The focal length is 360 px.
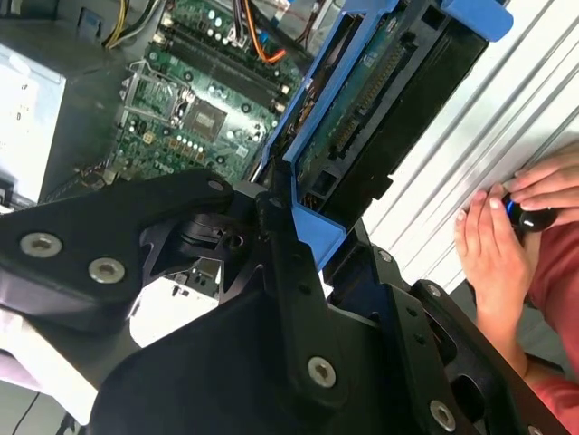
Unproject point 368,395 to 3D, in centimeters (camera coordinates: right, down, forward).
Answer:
(1.7, 3.8, 7.4)

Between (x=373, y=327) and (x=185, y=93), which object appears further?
(x=185, y=93)

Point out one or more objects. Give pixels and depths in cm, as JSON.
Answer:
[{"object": "disk", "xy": [381, 101], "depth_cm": 11.6}]

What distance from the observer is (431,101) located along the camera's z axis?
113 millimetres

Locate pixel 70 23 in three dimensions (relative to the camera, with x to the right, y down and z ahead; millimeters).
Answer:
(-246, -216, 400)

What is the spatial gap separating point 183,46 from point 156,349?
15.80 inches

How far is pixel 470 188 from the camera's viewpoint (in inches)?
19.32

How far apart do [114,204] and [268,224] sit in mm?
42

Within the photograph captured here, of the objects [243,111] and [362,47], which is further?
[243,111]

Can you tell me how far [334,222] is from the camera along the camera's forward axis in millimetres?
125

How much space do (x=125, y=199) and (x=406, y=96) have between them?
0.088 meters

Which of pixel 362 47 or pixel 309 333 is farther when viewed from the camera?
pixel 362 47

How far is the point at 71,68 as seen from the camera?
0.995 feet

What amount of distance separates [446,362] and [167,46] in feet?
1.336

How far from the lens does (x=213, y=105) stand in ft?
1.416

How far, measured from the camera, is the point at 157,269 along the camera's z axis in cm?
10.3

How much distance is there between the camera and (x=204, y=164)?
0.469 m

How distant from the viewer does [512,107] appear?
0.436 meters
